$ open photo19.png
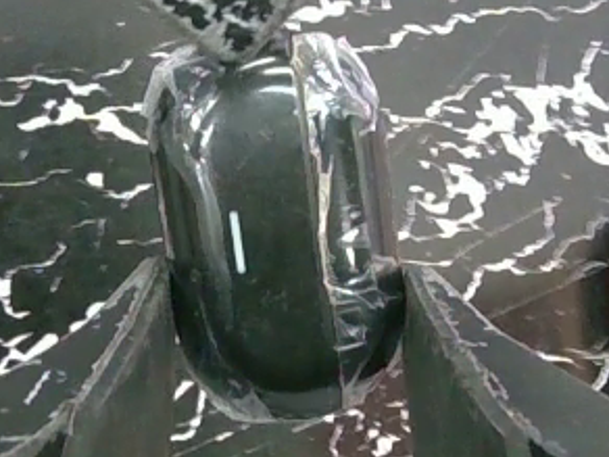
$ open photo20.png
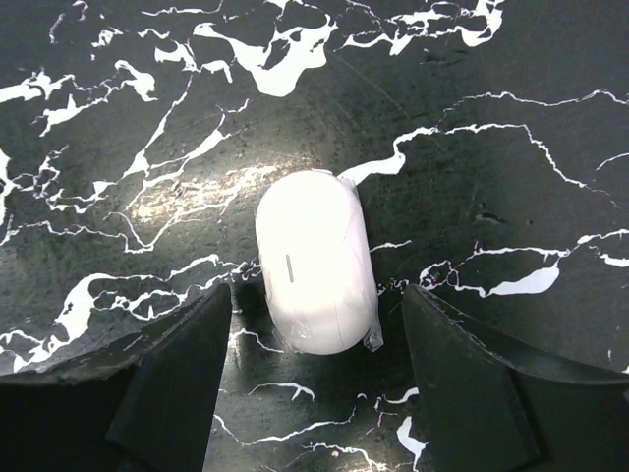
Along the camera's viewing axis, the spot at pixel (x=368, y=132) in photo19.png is 13.3 cm out.
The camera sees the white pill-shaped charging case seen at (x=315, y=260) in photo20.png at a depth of 13.4 cm.
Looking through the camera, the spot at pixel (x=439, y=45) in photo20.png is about 14.9 cm away.
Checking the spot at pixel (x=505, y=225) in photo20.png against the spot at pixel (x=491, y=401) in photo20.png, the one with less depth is the spot at pixel (x=491, y=401) in photo20.png.
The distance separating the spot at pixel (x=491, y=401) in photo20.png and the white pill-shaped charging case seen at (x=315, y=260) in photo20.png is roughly 7.6 cm.
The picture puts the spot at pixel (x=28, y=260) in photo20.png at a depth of 17.0 cm.
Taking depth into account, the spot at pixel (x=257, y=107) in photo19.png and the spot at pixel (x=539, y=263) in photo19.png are 33.6 cm apart.
